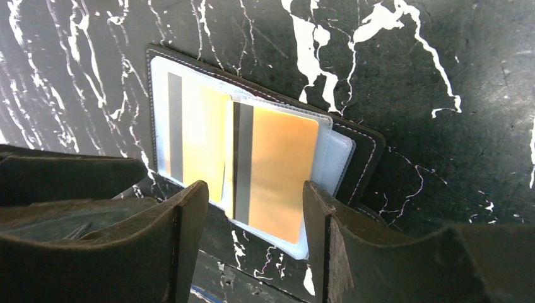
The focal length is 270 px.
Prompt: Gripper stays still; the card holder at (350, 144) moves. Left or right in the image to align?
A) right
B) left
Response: B)

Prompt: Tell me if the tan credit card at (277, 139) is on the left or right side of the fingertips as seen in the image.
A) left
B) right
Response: B)

